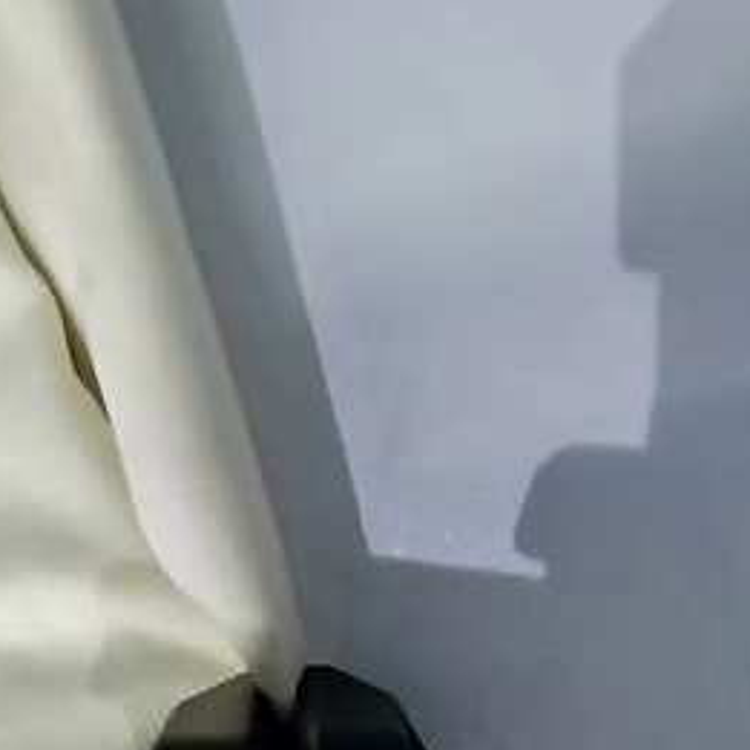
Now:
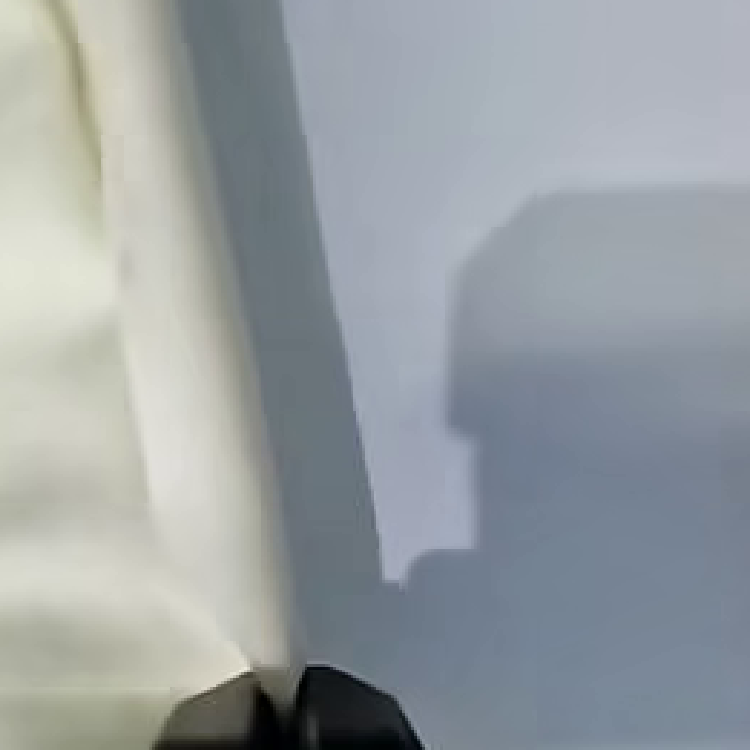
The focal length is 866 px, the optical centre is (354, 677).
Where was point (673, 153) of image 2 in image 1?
out of view
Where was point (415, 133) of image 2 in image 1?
out of view
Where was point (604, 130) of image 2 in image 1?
out of view
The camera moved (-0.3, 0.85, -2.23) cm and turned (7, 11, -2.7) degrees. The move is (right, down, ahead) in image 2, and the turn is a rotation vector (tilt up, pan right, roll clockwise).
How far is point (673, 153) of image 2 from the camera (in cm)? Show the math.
In image 1: out of view, so can't triangulate
Estimated depth ≈ 11.1 cm
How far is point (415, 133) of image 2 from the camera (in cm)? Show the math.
In image 1: out of view, so can't triangulate
Estimated depth ≈ 11.4 cm
